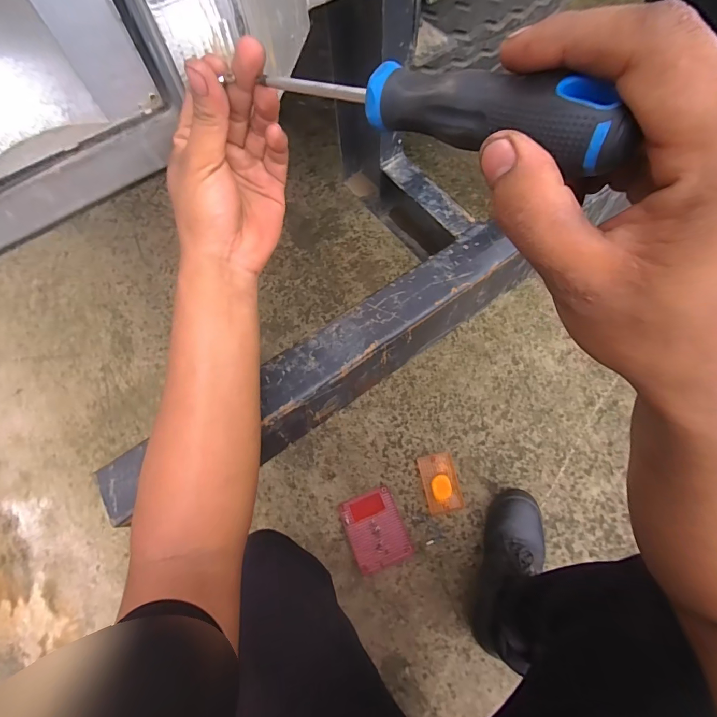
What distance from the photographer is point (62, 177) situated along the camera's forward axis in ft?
0.869

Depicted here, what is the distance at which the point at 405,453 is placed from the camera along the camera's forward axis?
0.848 metres

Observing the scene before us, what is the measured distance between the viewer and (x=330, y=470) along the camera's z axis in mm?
845

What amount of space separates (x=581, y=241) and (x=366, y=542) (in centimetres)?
78.3

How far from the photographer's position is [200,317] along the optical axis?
280 mm

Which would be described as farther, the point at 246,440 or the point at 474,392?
the point at 474,392

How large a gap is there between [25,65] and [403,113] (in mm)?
267

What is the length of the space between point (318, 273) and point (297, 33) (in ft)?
2.490

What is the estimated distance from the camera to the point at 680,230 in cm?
11.2

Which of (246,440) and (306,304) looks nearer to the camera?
(246,440)

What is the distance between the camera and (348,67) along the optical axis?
46.1cm

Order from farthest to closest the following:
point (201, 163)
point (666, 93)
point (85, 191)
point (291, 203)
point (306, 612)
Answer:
1. point (291, 203)
2. point (306, 612)
3. point (85, 191)
4. point (201, 163)
5. point (666, 93)

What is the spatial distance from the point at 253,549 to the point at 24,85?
555mm

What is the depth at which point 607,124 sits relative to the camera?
0.116m

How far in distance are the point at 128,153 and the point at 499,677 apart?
958 millimetres

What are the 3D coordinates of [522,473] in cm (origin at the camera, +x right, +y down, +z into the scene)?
(36.2, 25.4, 81.9)

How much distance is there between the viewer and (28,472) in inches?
33.78

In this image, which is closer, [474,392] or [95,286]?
[474,392]

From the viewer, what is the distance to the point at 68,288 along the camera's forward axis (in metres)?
1.034

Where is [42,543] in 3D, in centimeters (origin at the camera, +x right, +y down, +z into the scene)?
(-68.0, 39.8, 80.2)

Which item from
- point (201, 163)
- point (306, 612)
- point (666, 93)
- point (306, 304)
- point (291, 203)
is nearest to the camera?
point (666, 93)

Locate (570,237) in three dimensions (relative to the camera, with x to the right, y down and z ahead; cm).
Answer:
(7.2, -4.1, 12.6)

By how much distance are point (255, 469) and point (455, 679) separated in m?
0.671
